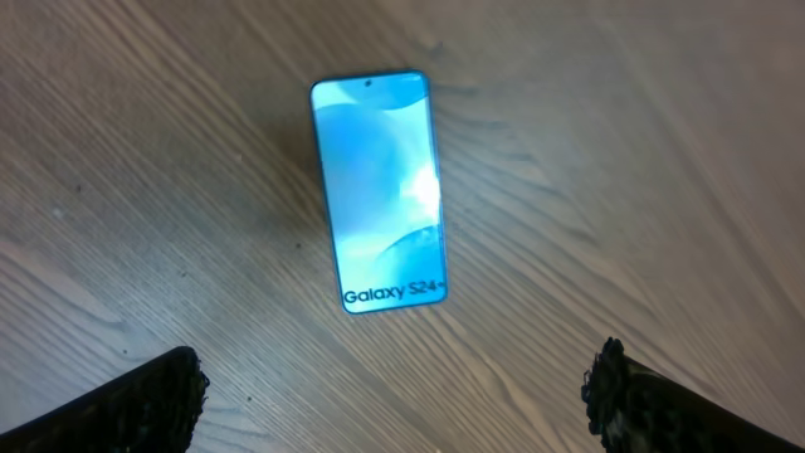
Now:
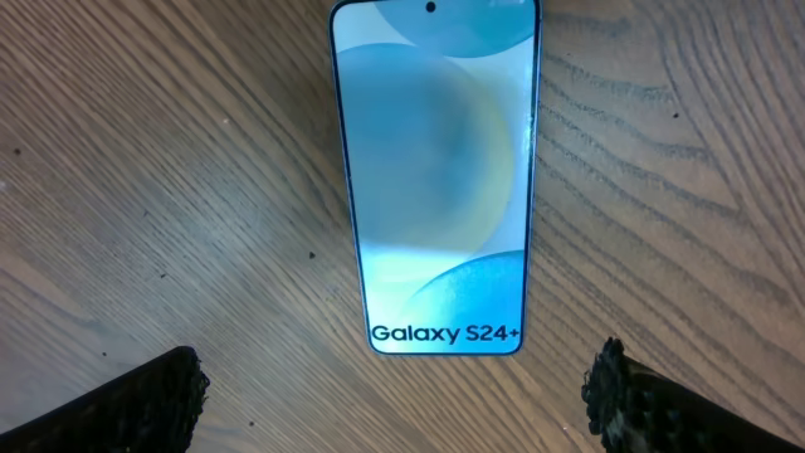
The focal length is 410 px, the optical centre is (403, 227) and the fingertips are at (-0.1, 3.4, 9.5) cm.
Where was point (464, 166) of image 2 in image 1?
[396, 173]
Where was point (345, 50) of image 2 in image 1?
[319, 109]
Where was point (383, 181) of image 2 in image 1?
[347, 187]
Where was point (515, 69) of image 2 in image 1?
[419, 116]
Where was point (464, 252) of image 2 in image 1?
[401, 229]
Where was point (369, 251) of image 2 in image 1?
[340, 235]
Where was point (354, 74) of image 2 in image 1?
[326, 122]
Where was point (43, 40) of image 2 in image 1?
[114, 111]
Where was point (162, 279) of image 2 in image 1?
[183, 278]
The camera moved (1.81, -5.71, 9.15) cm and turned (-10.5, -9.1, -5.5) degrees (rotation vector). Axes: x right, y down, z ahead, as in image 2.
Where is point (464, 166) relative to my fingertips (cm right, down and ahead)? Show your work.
Same point in image 1: (396, 173)
Lens distortion: small
Without the rotation = (396, 173) rotated by (10.5, 9.1, 5.5) degrees = (472, 95)
Parallax in y = 95 − 166 = -71 px
Pixels from centre = 95 − 227 = -132 px
Depth = (focal length × move down − pixels from centre × move ahead) / parallax = (410 × (-5.71) − (-132) × 9.15) / (-71) = (-2341.1 − (-1207.8)) / (-71) = -1133.3 / (-71) = 16.0 cm
Right of the camera = (x − centre x) × depth / focal length = (464 − 403) × 16.0 / 410 = 2.4 cm
Down from the camera = (y − centre y) × depth / focal length = (166 − 227) × 16.0 / 410 = -2.4 cm
Offset = (right, down, depth) − fingertips = (2.4, -2.4, 16.0) − (-0.1, 3.4, 9.5) = (2.5, -5.8, 6.5) cm
Between the fingers? no
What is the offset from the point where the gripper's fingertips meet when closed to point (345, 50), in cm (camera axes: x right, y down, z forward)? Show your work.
Same point in image 1: (319, 109)
Lens distortion: small
Without the rotation = (319, 109) rotated by (10.5, 9.1, 5.5) degrees = (398, 20)
Parallax in x = 398 − 345 = 53 px
Pixels from centre = 398 − 403 = -5 px
Depth = (focal length × move right − pixels from centre × move ahead) / parallax = (410 × 1.81 − (-5) × 9.15) / 53 = (742.1 − (-45.75)) / 53 = 787.85 / 53 = 14.9 cm
Right of the camera = (x − centre x) × depth / focal length = (345 − 403) × 14.9 / 410 = -2.1 cm
Down from the camera = (y − centre y) × depth / focal length = (50 − 227) × 14.9 / 410 = -6.4 cm
Offset = (right, down, depth) − fingertips = (-2.1, -6.4, 14.9) − (-0.1, 3.4, 9.5) = (-2.0, -9.8, 5.4) cm
Between the fingers? no
